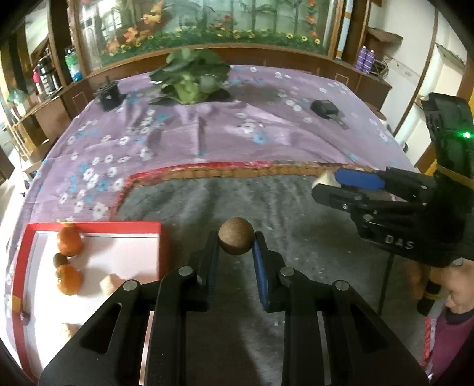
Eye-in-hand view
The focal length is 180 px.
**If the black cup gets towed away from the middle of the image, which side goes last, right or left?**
right

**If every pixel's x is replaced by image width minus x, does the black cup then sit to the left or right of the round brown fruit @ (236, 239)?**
right

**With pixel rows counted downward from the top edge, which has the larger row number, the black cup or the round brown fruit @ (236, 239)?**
the round brown fruit

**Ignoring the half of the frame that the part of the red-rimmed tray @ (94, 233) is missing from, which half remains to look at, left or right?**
left

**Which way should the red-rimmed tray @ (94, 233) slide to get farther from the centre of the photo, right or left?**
left

